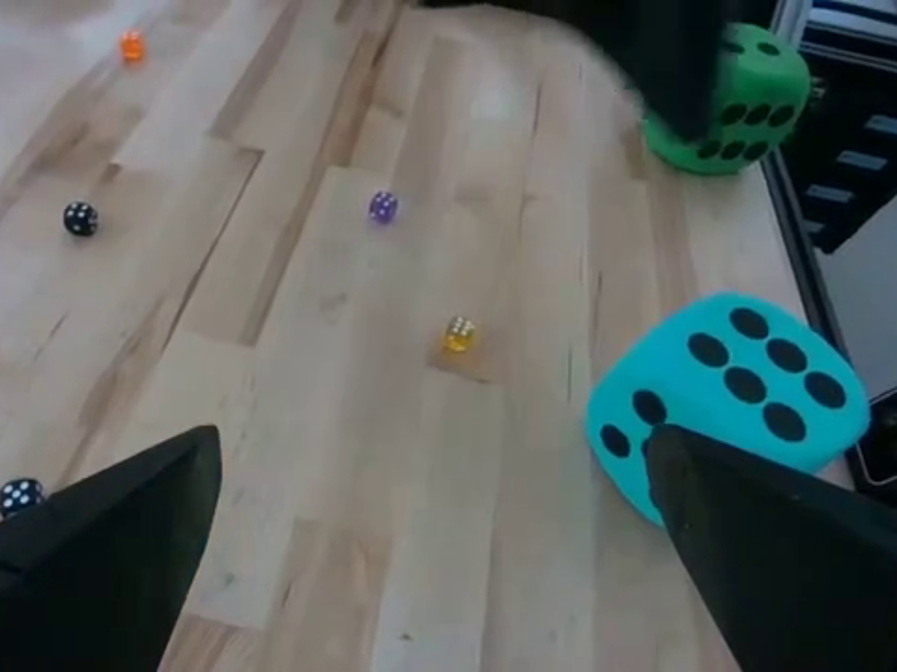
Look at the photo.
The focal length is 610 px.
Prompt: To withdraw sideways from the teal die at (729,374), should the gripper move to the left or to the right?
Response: left

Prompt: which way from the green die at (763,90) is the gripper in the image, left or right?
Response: left

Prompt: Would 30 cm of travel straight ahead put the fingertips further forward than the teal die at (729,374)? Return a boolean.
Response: true

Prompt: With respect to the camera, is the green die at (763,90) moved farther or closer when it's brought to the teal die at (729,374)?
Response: closer

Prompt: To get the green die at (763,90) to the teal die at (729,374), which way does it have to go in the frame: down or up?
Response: down

